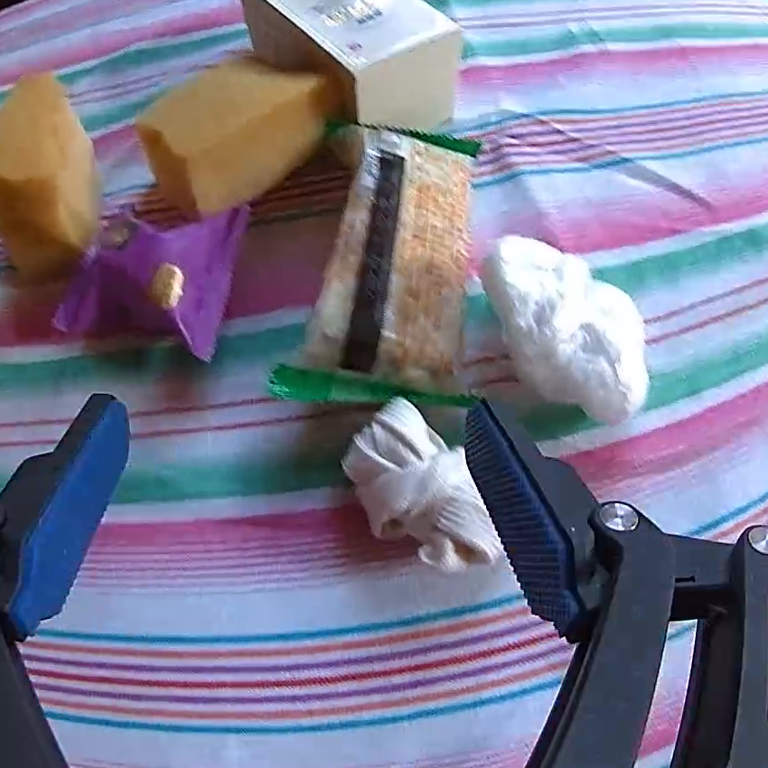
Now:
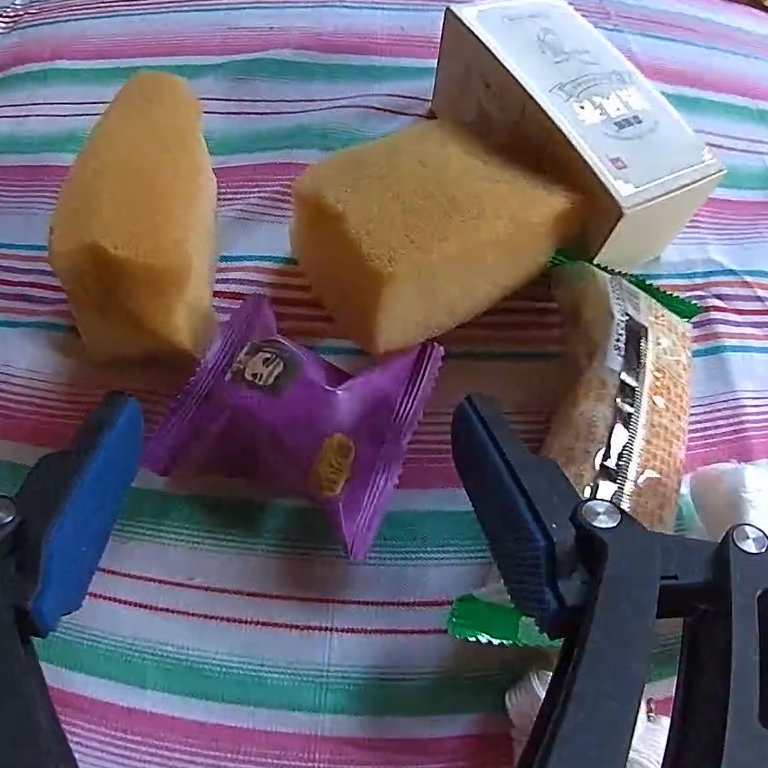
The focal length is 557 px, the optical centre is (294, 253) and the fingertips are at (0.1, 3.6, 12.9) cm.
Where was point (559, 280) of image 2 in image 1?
[334, 143]
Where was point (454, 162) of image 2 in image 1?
[235, 79]
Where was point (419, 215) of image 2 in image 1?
[208, 119]
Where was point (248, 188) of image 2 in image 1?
[121, 143]
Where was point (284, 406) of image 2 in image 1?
[129, 253]
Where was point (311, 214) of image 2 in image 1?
[149, 142]
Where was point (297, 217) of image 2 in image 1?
[145, 149]
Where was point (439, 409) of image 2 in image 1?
[266, 258]
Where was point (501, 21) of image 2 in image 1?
out of view
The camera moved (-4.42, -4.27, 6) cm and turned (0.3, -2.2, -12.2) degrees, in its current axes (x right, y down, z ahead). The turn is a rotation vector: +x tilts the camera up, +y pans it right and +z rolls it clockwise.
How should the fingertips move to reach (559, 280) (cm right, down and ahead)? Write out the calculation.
Match in image 1: (334, 143)
Lens distortion: too large to triangulate
Depth ≈ 14.7 cm
Right of the camera ≈ 7.6 cm
Down from the camera ≈ 0.8 cm
From the fingertips = (right, down, depth) - fingertips = (7.6, 0.8, 14.7) - (0.1, 3.6, 12.9) = (7.5, -2.8, 1.8) cm
Between the fingers? no
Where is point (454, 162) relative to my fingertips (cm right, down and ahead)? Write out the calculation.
Match in image 1: (235, 79)
Lens distortion: small
With the camera's turn undone = (235, 79) rotated by (-0.3, 2.2, 12.2) degrees = (294, 76)
Parallax in x = 294 - 454 = -160 px
Pixels from centre = 294 - 294 = 0 px
Depth = (focal length * move right - pixels from centre * move ahead) / parallax = (557 * (-4.42) - 0 * 6) / (-160) = (-2461.94 - 0) / (-160) = -2461.94 / (-160) = 15.4 cm
Right of the camera ≈ 4.6 cm
Down from the camera ≈ -2.6 cm
From the fingertips = (right, down, depth) - fingertips = (4.6, -2.6, 15.4) - (0.1, 3.6, 12.9) = (4.5, -6.2, 2.5) cm
Between the fingers? no
